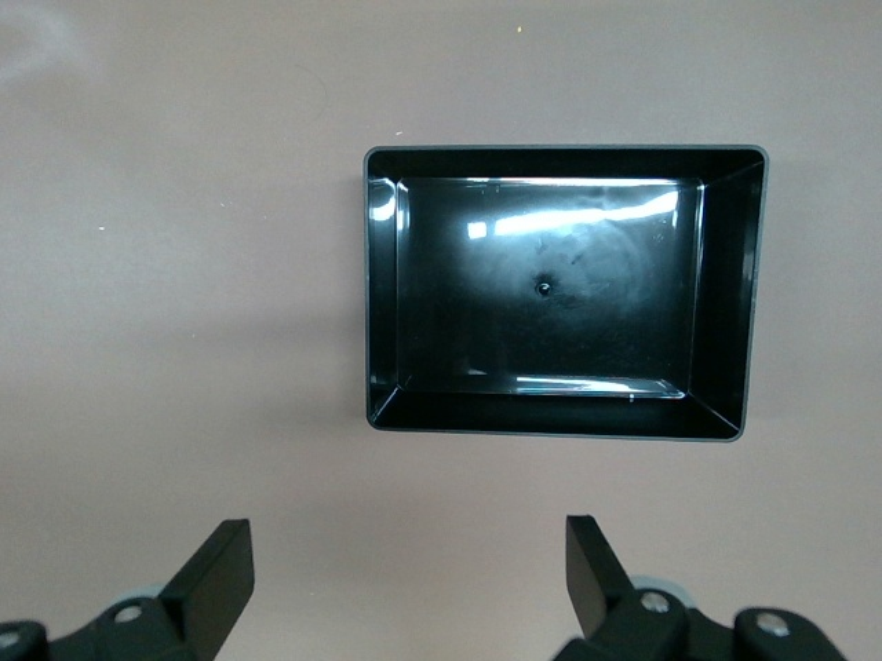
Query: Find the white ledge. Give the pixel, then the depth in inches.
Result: This photo doesn't show any white ledge.
Query: Find the box and give the pixel.
Result: (729, 296)
